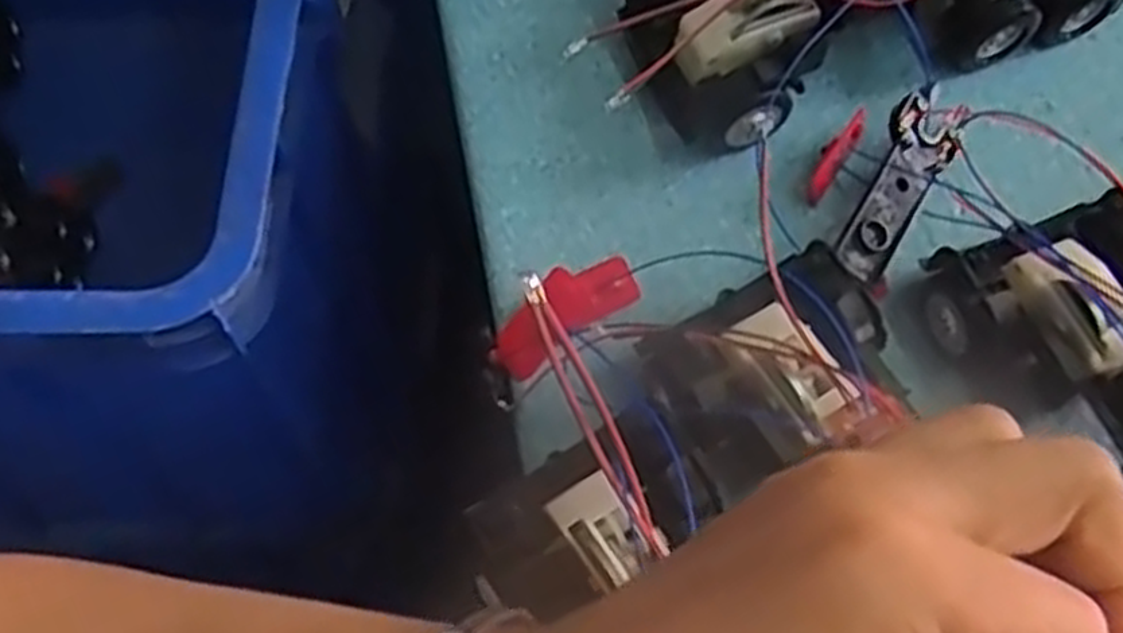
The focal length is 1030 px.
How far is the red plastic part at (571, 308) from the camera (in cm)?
35.3
